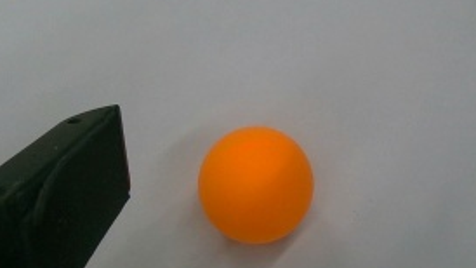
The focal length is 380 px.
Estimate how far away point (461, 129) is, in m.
0.181
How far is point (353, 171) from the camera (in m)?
0.165
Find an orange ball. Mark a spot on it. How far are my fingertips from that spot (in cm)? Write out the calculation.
Where the fingertips would meet: pixel (306, 120), depth ≈ 11.2 cm
Orange ball: pixel (256, 176), depth ≈ 12.3 cm
Ahead = object depth - fingertip depth = 12.3 - 11.2 = 1.1 cm
Right of the fingertips ≈ -1.5 cm
Down from the fingertips ≈ 1.9 cm
Distance = sqrt(ahead^2 + right^2 + down^2) = sqrt(1.1^2 + (-1.5)^2 + 1.9^2) = 2.7 cm
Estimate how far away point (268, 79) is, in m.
0.179
